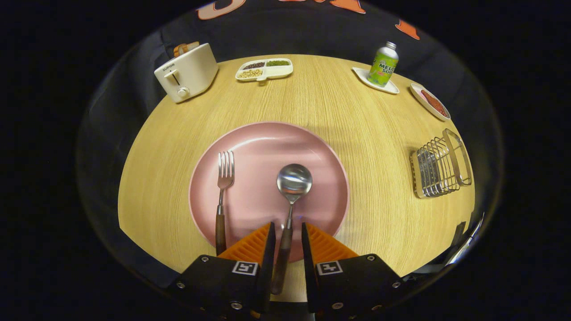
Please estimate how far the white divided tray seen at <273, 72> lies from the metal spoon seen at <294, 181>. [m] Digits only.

0.329

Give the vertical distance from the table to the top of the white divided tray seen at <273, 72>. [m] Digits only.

0.018

